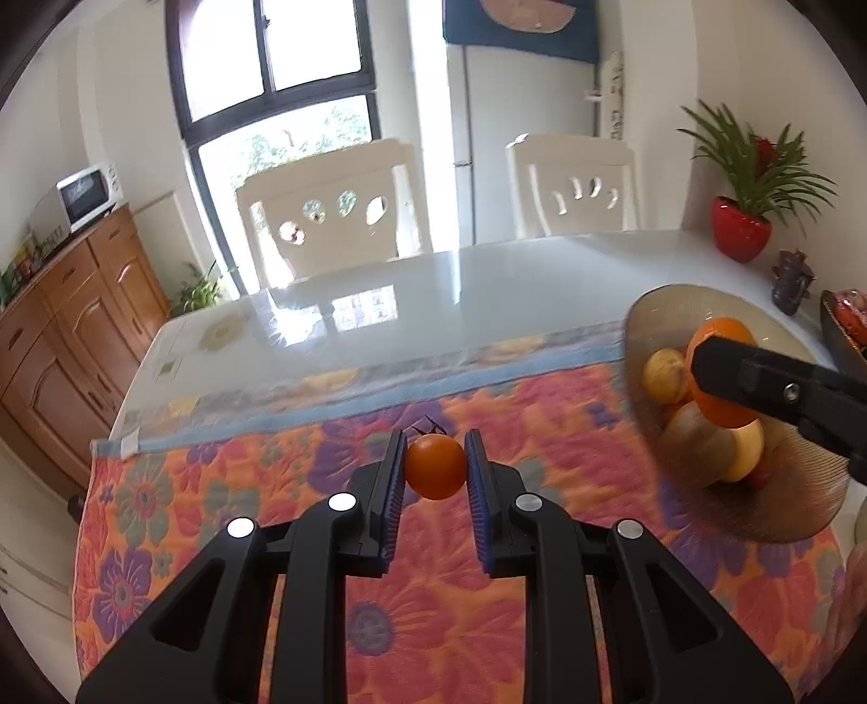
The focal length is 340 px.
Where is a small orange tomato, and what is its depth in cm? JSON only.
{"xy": [434, 463], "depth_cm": 10.7}
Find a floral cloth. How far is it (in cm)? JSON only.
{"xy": [434, 631], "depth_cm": 15.2}
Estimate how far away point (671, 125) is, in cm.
46.4
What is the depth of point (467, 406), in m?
0.270
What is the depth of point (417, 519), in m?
0.209
